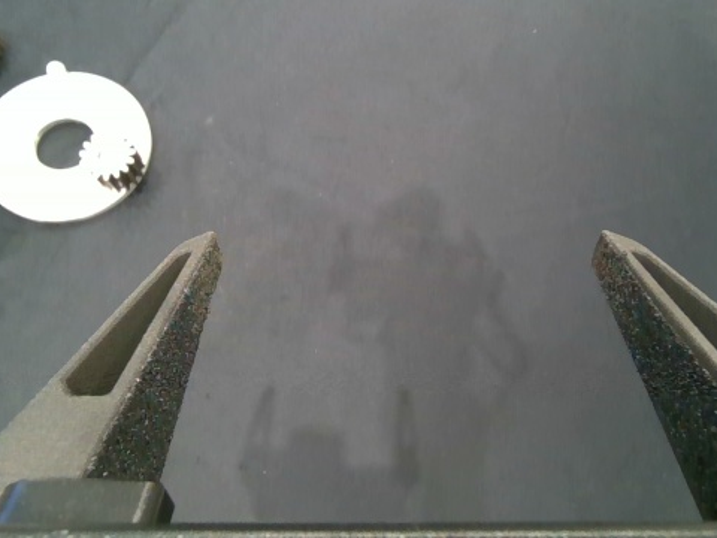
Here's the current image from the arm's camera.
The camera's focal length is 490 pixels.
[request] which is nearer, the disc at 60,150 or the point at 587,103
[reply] The disc at 60,150.
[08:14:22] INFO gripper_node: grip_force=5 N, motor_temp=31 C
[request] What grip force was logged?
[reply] 5 N
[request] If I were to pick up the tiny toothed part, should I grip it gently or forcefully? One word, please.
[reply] Gently
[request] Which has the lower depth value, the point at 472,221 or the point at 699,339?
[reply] The point at 699,339.
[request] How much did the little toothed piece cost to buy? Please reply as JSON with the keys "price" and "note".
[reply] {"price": null, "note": "The photo can't show what it cost."}
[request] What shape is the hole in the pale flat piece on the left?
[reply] Round, like a circle
